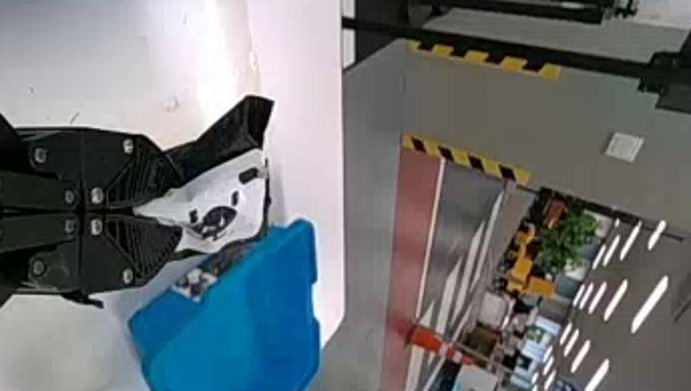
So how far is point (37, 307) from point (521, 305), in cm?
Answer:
about 1032.0 cm
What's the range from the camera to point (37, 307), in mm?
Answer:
about 323 mm
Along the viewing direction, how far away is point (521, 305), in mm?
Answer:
about 9541 mm
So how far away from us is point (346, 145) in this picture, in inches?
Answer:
about 90.2 in
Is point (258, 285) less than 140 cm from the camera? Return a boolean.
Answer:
true
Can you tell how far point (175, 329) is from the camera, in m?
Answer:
about 0.371 m
